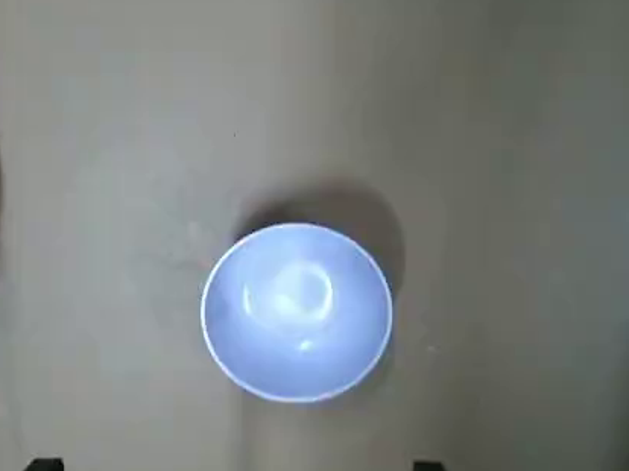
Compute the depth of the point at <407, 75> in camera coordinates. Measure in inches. 17.2 inches
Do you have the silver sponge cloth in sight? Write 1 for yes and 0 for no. 0
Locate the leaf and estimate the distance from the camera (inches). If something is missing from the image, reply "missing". missing
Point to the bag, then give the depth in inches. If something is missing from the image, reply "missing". missing
